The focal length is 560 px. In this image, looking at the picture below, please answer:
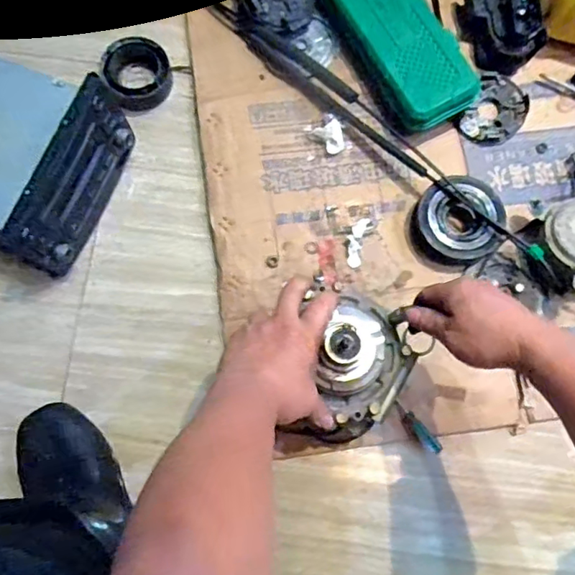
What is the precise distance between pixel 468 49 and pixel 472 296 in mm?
446

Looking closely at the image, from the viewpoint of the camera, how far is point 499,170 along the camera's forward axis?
723mm

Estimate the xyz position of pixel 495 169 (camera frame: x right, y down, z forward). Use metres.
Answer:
(0.267, -0.152, 0.722)

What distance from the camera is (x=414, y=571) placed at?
24.50 inches

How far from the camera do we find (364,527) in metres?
0.631

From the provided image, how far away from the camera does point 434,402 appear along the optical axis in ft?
2.156

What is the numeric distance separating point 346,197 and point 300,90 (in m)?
0.160

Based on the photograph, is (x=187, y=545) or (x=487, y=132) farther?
(x=487, y=132)

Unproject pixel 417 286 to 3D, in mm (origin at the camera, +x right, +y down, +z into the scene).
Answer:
(155, -1, 672)

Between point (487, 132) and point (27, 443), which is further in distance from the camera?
point (487, 132)

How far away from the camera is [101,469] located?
60.4cm

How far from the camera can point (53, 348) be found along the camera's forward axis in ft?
2.223

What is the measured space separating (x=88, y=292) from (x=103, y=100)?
0.750 ft

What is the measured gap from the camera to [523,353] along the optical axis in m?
0.426

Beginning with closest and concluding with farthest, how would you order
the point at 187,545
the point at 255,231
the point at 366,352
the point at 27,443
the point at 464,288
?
the point at 187,545
the point at 464,288
the point at 366,352
the point at 27,443
the point at 255,231

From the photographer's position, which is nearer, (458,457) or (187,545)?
(187,545)

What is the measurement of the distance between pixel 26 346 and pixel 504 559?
607 millimetres

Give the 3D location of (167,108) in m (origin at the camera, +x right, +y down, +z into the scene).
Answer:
(-0.158, -0.236, 0.744)

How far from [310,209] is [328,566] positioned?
41.4 cm

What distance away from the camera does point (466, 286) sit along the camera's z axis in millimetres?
470

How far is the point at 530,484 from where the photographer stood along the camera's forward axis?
0.648 metres

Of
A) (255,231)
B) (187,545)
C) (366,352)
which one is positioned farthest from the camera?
(255,231)

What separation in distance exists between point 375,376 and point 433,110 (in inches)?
13.36
